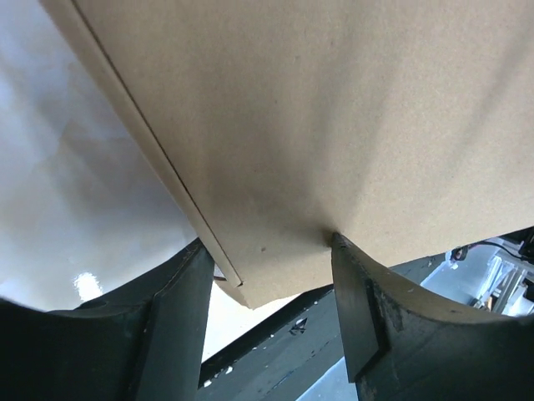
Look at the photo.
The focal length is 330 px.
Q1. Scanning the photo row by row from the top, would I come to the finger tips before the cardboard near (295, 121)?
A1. no

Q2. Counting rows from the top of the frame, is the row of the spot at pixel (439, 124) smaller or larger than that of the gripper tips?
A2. smaller

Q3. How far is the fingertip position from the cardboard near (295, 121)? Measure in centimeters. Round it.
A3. 6

